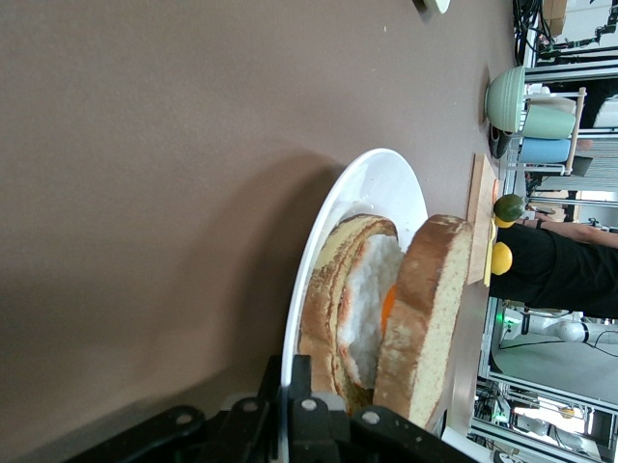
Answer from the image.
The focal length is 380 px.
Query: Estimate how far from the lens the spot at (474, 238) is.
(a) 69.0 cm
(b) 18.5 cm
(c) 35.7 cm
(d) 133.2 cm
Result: a
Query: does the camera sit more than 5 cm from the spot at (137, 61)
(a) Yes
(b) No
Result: a
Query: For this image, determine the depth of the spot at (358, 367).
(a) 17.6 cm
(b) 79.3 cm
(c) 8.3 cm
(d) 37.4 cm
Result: a
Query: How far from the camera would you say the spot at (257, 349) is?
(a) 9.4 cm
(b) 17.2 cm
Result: b
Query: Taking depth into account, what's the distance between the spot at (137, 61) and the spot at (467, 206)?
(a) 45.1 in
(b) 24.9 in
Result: b
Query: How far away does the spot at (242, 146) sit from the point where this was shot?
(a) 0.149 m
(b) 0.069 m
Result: a
